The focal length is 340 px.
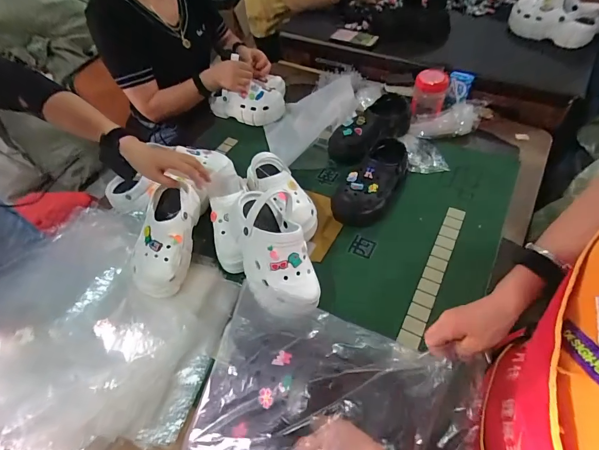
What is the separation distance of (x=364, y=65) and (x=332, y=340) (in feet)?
3.611

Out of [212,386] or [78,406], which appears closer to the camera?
[212,386]

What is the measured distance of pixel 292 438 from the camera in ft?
1.285

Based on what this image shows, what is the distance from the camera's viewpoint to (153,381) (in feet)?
1.936

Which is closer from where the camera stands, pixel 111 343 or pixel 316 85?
pixel 111 343

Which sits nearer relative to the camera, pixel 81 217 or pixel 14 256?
pixel 14 256

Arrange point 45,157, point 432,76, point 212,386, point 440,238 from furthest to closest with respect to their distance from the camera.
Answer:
1. point 45,157
2. point 432,76
3. point 440,238
4. point 212,386

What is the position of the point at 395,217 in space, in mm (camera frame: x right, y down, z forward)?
(230, -17, 810)

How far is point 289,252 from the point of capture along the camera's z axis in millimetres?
622

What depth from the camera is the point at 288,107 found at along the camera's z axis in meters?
1.125

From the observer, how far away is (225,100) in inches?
43.96

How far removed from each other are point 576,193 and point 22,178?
2.649 metres

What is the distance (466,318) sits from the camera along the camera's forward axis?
1.403 feet

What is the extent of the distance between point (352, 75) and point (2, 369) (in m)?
1.246

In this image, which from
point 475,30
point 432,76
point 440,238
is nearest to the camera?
point 440,238

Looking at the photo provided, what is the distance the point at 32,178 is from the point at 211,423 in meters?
2.306

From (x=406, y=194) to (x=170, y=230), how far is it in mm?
551

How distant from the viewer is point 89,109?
0.627 metres

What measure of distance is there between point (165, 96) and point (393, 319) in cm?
95.2

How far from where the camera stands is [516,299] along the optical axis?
399 millimetres

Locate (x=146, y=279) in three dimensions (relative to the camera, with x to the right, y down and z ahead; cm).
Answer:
(-28.7, 10.2, 65.0)

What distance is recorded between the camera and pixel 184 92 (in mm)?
1102

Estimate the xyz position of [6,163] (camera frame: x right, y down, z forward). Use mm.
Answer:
(-1701, -356, 2035)
